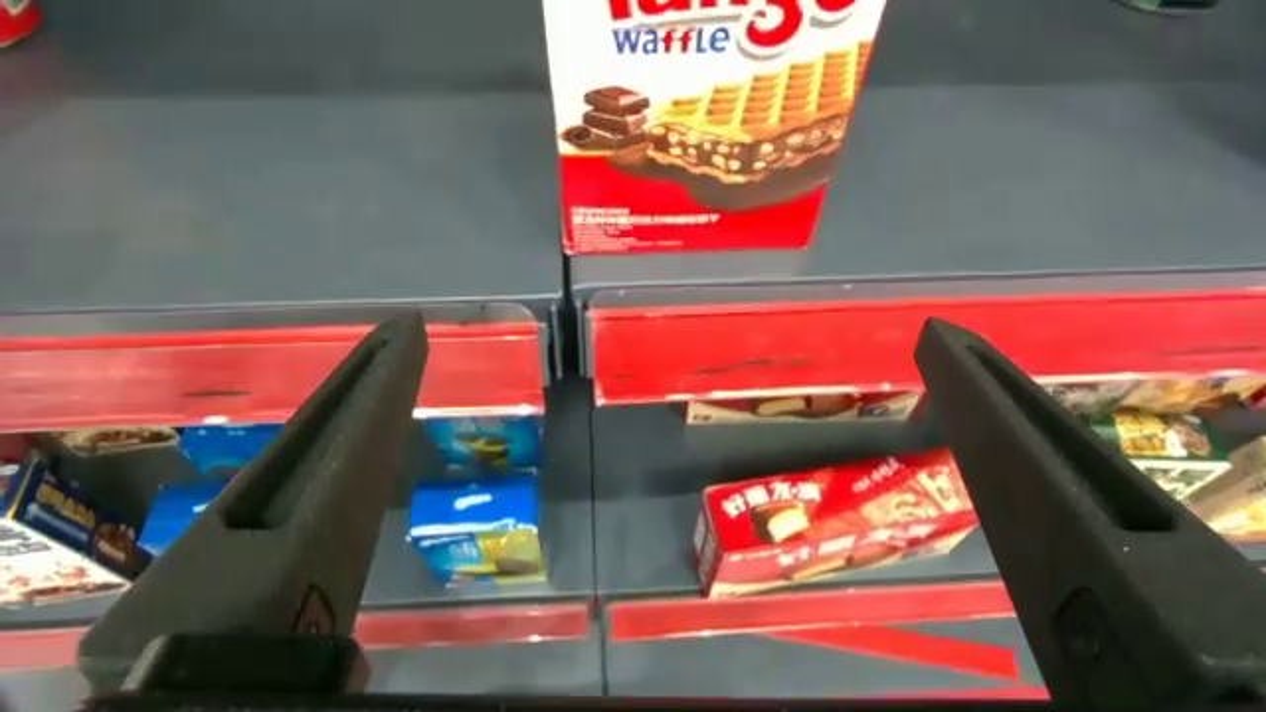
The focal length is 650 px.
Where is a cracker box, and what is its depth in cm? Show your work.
Location: (709, 86)
Opposite edges: (556, 127), (847, 127)
Span in pixels = 847 − 556 = 291 px
Physical span ≈ 9.1 cm
Distance from the camera = focal length × physical span ÷ span in pixels = 650 × 9.1 ÷ 291 = 20.3 cm
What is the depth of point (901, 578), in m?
0.540
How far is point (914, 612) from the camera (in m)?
0.548
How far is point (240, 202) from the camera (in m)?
0.262
